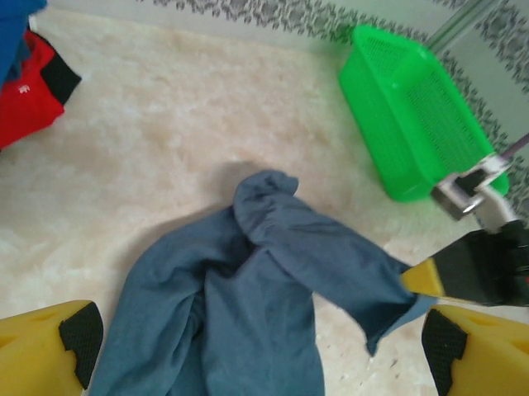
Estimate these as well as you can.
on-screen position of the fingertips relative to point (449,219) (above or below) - below
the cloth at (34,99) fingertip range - 36.0 centimetres
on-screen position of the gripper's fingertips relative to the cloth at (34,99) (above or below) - below
